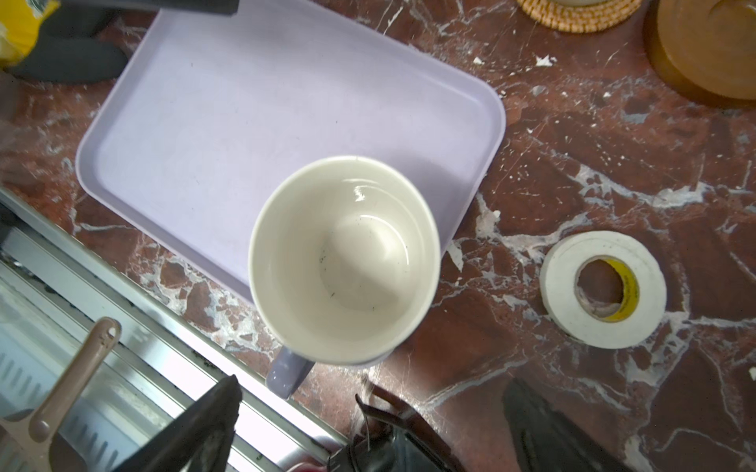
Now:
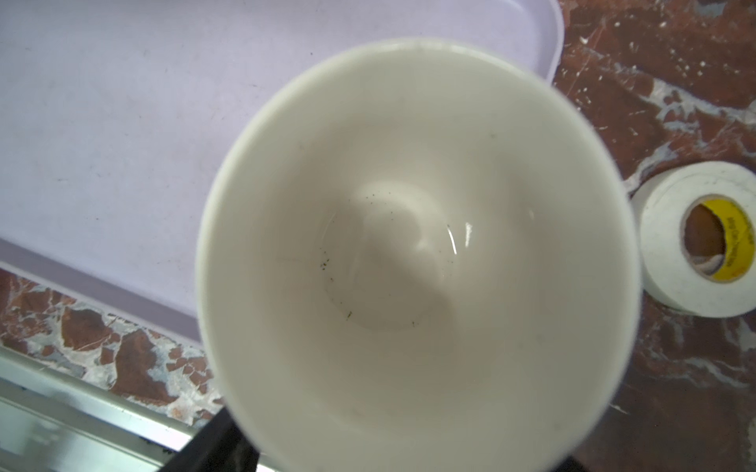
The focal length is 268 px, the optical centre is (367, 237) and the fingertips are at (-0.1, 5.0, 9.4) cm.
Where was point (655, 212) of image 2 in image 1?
[559, 261]
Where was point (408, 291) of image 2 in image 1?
[374, 286]
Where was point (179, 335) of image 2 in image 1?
[228, 287]
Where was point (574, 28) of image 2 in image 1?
[523, 122]
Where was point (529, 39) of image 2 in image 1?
[485, 127]
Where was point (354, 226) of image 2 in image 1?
[345, 237]
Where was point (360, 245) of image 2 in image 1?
[347, 250]
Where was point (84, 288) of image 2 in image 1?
[180, 249]
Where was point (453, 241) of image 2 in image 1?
[407, 258]
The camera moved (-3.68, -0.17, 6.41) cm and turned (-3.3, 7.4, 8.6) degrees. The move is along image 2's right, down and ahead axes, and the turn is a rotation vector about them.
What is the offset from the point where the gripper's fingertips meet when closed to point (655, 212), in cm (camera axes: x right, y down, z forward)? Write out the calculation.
Match in image 1: (559, 261)
Lens distortion: small
Without the rotation = (559, 261) rotated by (3.3, -7.4, -8.6) degrees = (511, 220)
Shift in x = 511 − 655 = -144 px
Pixels from centre = 511 − 367 = 144 px
Depth = (focal length × move right − pixels from centre × move ahead) / shift = (268 × (-3.68) − 144 × 6.41) / (-144) = (-986.24 − 923.04) / (-144) = -1909.28 / (-144) = 13.3 cm
Right of the camera = (x − centre x) × depth / focal length = (655 − 367) × 13.3 / 268 = 14.3 cm
Down from the camera = (y − centre y) × depth / focal length = (212 − 237) × 13.3 / 268 = -1.2 cm
From the fingertips = (right, down, depth) − fingertips = (14.3, -1.2, 13.3) − (-0.1, 5.0, 9.4) = (14.4, -6.2, 3.9) cm
Is that point where the fingertips would close? no
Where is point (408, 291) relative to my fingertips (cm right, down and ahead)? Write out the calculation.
Match in image 1: (374, 286)
Lens distortion: small
Without the rotation = (374, 286) rotated by (3.3, -7.4, -8.6) degrees = (346, 271)
Shift in x = 346 − 408 = -62 px
Pixels from centre = 346 − 367 = -21 px
Depth = (focal length × move right − pixels from centre × move ahead) / shift = (268 × (-3.68) − (-21) × 6.41) / (-62) = (-986.24 − (-134.61)) / (-62) = -851.63 / (-62) = 13.7 cm
Right of the camera ≈ 2.1 cm
Down from the camera ≈ 2.6 cm
From the fingertips = (right, down, depth) − fingertips = (2.1, 2.6, 13.7) − (-0.1, 5.0, 9.4) = (2.2, -2.4, 4.3) cm
Is that point where the fingertips would close? no
